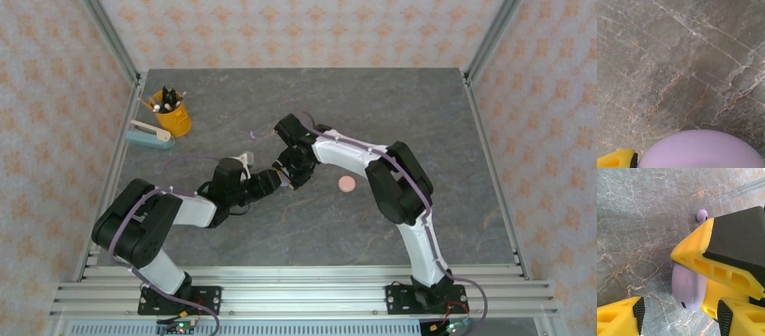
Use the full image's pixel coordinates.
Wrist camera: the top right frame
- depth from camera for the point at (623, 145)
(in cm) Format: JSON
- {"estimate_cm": 13.9}
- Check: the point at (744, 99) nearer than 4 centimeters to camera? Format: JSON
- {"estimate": false}
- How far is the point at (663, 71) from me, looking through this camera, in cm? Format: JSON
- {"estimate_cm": 9.1}
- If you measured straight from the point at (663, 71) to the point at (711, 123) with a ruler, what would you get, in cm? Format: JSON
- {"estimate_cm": 2.8}
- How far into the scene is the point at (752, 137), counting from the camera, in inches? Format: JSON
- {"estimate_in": 3.7}
